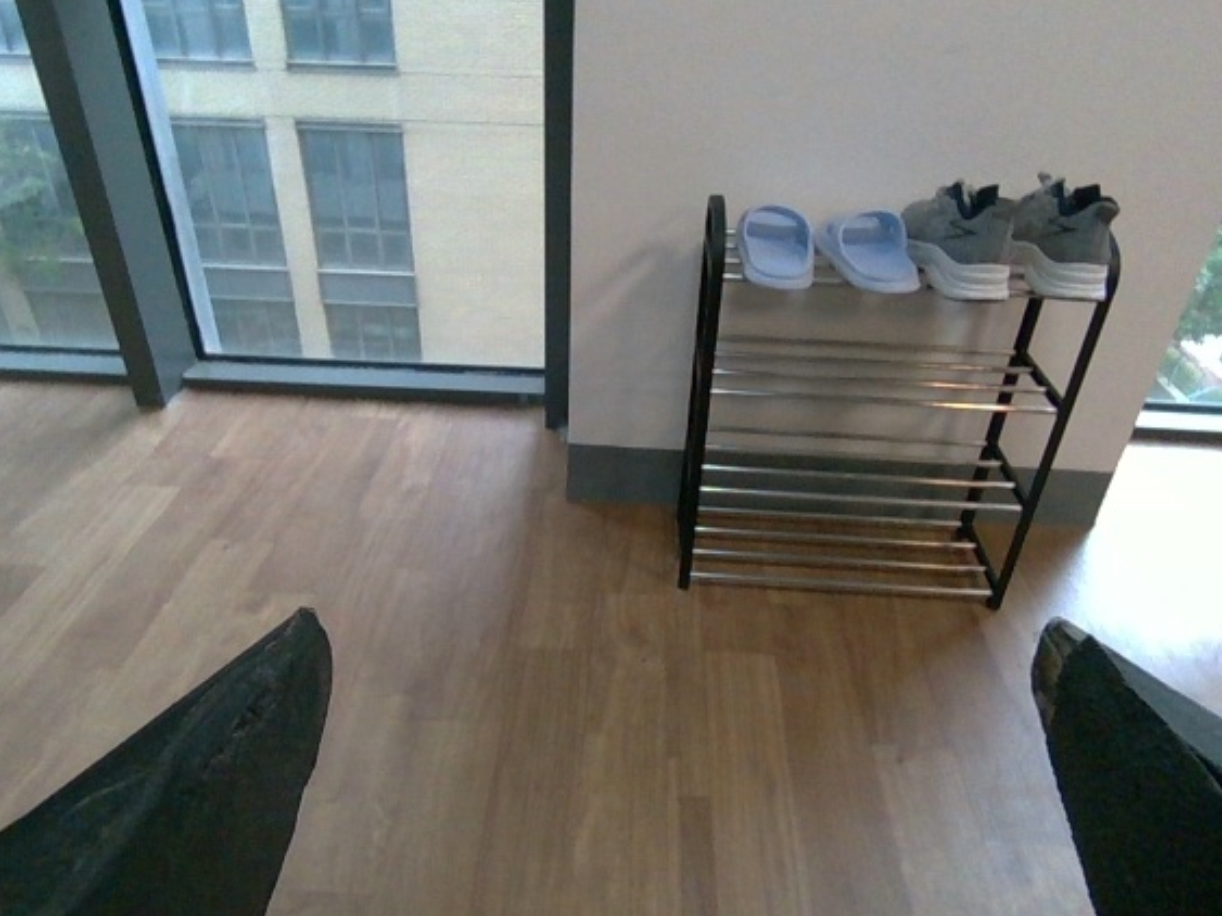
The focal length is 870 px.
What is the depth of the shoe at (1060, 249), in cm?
103.0
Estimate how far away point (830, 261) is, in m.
1.145
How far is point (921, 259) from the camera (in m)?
1.078
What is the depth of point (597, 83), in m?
1.101
